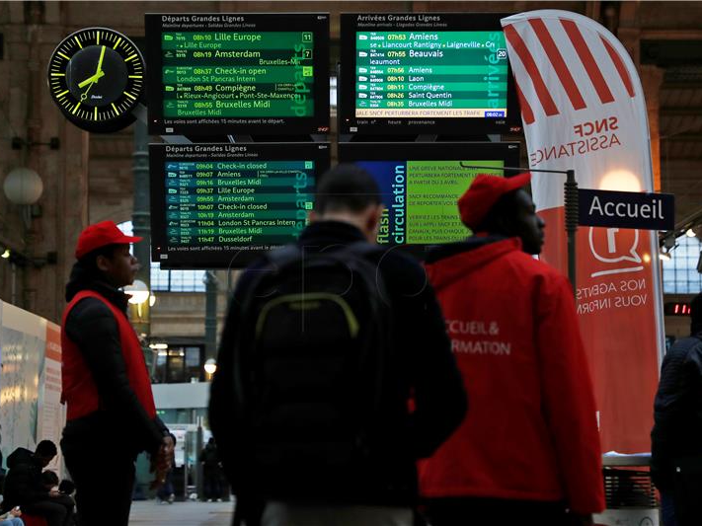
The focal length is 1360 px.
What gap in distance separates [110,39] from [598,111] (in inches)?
142

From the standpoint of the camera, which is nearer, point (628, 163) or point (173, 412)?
point (628, 163)

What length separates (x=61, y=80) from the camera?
9.64 metres

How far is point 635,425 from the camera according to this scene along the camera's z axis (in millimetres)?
9932

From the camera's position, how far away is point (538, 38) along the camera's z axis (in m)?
9.62

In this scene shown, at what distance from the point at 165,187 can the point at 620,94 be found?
11.3 feet

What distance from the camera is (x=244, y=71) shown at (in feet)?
30.1

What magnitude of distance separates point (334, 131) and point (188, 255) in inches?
955

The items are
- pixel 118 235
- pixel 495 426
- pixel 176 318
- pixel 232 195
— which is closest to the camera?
pixel 495 426

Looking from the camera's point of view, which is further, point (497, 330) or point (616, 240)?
point (616, 240)

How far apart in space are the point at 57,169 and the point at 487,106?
1972 cm

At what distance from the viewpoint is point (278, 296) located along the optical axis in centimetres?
331

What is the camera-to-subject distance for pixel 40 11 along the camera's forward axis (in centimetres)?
2690

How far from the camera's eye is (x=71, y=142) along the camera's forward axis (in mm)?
27777

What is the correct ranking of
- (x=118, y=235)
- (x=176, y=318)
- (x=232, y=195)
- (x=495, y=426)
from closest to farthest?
(x=495, y=426), (x=118, y=235), (x=232, y=195), (x=176, y=318)

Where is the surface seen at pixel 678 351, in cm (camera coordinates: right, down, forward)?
(167, 45, 695)

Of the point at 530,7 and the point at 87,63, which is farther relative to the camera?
the point at 530,7

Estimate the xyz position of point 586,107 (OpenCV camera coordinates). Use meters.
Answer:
(1.76, -1.16, 10.15)

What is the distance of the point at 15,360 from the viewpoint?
17.3 metres

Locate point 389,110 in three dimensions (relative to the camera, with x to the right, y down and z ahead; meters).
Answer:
(0.26, -1.02, 9.11)

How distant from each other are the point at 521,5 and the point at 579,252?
17.0 m

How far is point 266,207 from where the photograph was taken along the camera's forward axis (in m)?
9.09

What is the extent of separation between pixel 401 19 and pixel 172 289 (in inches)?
2168
